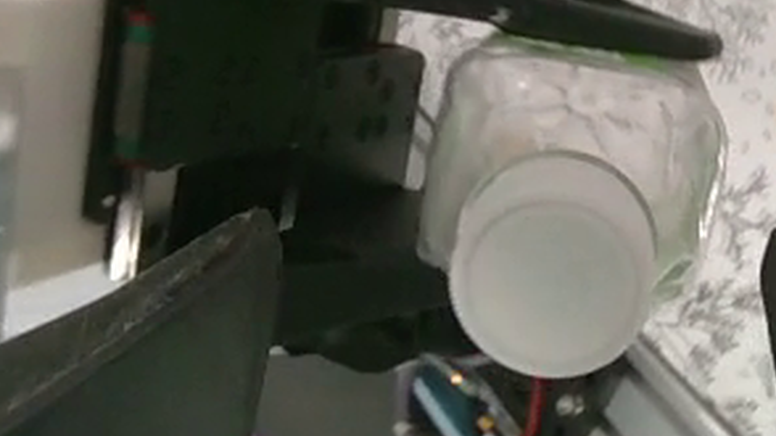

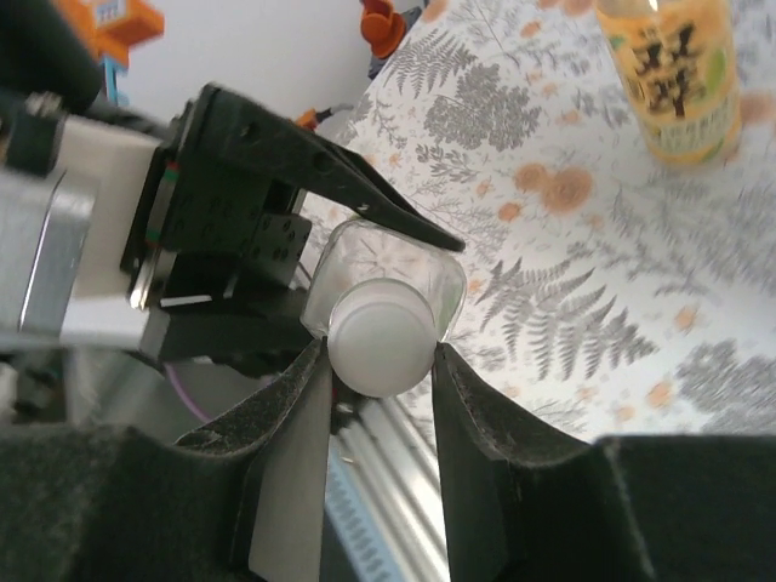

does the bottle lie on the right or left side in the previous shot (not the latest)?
right
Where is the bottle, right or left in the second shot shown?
right
